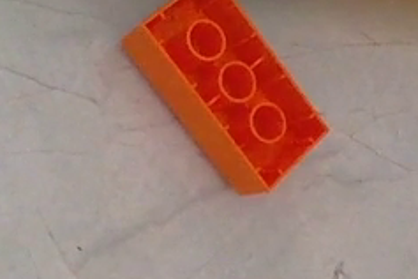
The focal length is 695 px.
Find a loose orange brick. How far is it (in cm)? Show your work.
Location: (224, 84)
Opposite edges: (165, 6), (290, 169)
Apparent size = √((290 - 165)² + (169 - 6)²) = 205 px
True size ≈ 6.3 cm
Distance from the camera = focal length · true size / apparent size = 695 · 6.3 / 205 = 21.4 cm
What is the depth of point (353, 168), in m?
0.26
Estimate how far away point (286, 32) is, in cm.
25.0
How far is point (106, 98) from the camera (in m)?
0.22
